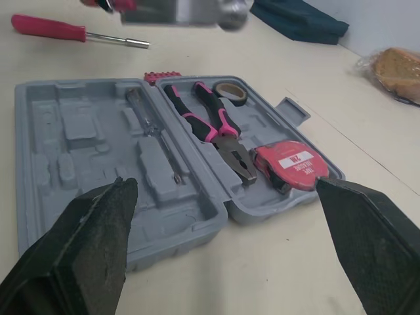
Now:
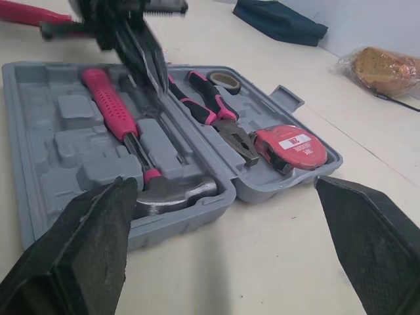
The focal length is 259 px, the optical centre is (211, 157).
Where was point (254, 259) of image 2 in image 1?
[241, 284]
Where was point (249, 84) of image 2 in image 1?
[256, 95]
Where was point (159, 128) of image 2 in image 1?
[158, 147]
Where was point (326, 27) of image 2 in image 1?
[347, 25]
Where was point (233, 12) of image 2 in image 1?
[250, 11]
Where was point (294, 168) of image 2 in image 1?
[292, 189]
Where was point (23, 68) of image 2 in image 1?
[34, 87]
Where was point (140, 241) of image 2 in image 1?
[130, 266]
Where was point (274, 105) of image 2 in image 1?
[280, 118]
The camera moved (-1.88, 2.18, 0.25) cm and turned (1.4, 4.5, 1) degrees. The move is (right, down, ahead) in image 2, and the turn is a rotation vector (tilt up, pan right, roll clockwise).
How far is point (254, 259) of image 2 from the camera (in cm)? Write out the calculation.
In image 1: (241, 284)
Lens distortion: small
With the camera's turn undone = (241, 284) rotated by (-1.4, -4.5, -1) degrees = (223, 291)
Shift in y = 291 - 259 = 32 px
Pixels from centre = 291 - 157 = 134 px
Depth = (focal length * move down - pixels from centre * move ahead) / shift = (259 * 2.18 - 134 * 0.25) / 32 = (564.62 - 33.5) / 32 = 531.12 / 32 = 16.6 cm
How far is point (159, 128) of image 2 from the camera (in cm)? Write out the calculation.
In image 1: (158, 147)
Lens distortion: small
With the camera's turn undone = (158, 147) rotated by (-1.4, -4.5, -1) degrees = (136, 154)
Shift in y = 154 - 128 = 26 px
Pixels from centre = 154 - 157 = -3 px
Depth = (focal length * move down - pixels from centre * move ahead) / shift = (259 * 2.18 - (-3) * 0.25) / 26 = (564.62 - (-0.75)) / 26 = 565.37 / 26 = 21.7 cm
